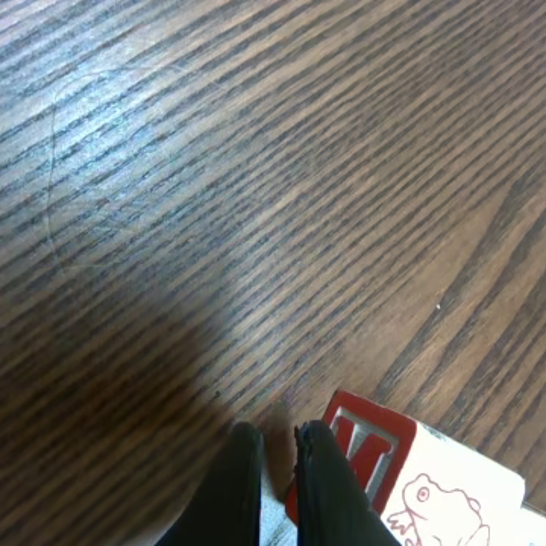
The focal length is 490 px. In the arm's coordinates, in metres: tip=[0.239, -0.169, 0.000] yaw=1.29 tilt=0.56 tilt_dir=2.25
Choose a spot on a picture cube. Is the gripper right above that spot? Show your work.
Picture cube: pixel (439, 486)
Going straight down, the gripper lands at: (249, 428)
Gap right in the picture ≈ 0.027 m
Gap up in the picture ≈ -0.004 m
Picture right, in the arm's axes = (cos(yaw), sin(yaw)) = (cos(1.29), sin(1.29)) = (0.277, 0.961)
Picture up, in the arm's axes = (-sin(yaw), cos(yaw)) = (-0.961, 0.277)
Move = gap right * picture right + gap up * picture up = 0.027 * (0.277, 0.961) + (-0.004) * (-0.961, 0.277) = (0.011, 0.025) m
New position = tip + move = (0.239, -0.169) + (0.011, 0.025) = (0.250, -0.144) m
Distance to move = sqrt(0.011^2 + 0.025^2) = 0.027 m
Lined up (within 0.02 m)? 0.027 >= 0.02, so no
